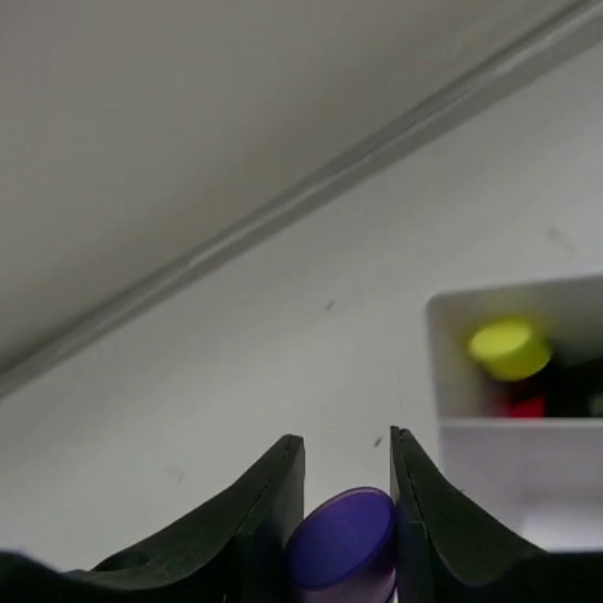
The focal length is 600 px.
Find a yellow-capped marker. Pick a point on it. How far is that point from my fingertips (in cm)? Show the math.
Where the fingertips would meet: at (347, 444), depth: about 14.9 cm
Yellow-capped marker: at (508, 346), depth: about 23.8 cm
Ahead = object depth - fingertip depth = 23.8 - 14.9 = 8.9 cm
Right of the fingertips: about 6.1 cm
Down from the fingertips: about -2.7 cm
Total distance = sqrt(ahead^2 + right^2 + down^2) = sqrt(8.9^2 + 6.1^2 + (-2.7)^2) = 11.1 cm
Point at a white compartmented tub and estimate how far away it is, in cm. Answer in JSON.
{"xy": [572, 482], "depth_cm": 28.7}
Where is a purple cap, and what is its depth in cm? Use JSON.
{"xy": [340, 552], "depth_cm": 12.7}
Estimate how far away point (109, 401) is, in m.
0.544
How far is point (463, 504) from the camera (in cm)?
9.5
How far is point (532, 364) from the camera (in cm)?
24.9
